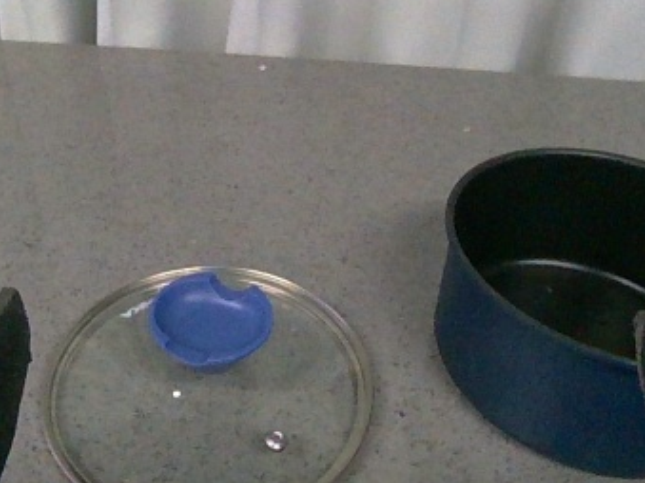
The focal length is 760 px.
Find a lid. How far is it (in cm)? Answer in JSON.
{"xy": [208, 405], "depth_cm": 38.5}
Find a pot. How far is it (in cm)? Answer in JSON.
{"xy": [567, 240], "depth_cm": 47.0}
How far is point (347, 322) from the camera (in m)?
0.432
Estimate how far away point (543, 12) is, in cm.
71.6
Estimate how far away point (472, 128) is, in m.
0.638
